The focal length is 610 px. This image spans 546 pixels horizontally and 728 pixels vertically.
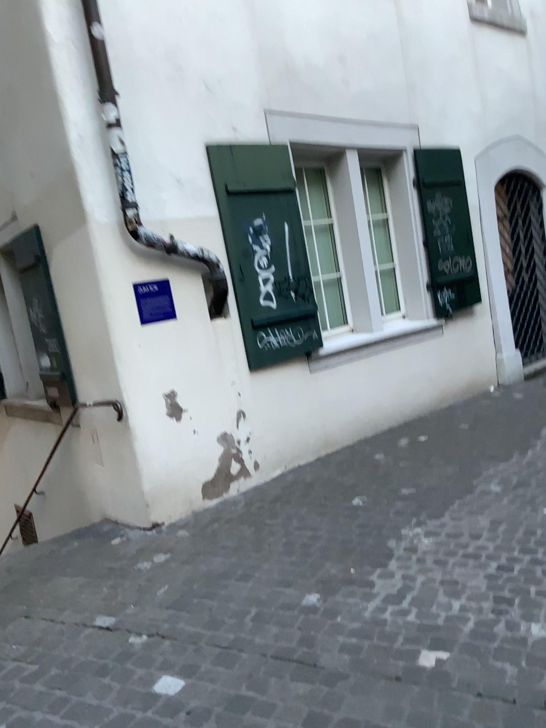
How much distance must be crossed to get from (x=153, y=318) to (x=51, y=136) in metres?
1.33

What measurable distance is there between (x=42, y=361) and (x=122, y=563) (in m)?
1.86

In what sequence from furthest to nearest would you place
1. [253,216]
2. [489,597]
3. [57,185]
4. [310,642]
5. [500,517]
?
1. [253,216]
2. [57,185]
3. [500,517]
4. [489,597]
5. [310,642]

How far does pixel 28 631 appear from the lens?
279cm

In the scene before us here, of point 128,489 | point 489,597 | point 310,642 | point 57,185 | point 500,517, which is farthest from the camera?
point 128,489

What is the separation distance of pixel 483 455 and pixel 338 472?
104 centimetres

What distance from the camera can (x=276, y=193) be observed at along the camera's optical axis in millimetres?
4766

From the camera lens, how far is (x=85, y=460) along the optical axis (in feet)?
14.5

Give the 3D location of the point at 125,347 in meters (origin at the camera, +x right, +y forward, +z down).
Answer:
(-0.94, 3.89, -0.06)

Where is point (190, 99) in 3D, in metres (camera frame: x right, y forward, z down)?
(-0.58, 4.29, -1.82)

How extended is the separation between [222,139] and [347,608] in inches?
132

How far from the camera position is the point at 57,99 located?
374 centimetres

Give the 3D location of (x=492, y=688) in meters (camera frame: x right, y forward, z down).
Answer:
(0.72, 1.99, 1.09)

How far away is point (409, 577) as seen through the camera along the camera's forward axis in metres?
2.78

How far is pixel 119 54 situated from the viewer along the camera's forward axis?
153 inches

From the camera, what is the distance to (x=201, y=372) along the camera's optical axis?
4.27 metres

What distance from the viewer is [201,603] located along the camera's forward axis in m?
2.80

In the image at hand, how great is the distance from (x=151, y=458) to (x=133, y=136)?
2.11 meters

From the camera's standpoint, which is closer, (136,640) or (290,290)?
(136,640)

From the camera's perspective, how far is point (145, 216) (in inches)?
158

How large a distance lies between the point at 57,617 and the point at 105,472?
1515 millimetres

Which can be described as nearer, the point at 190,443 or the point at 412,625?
the point at 412,625
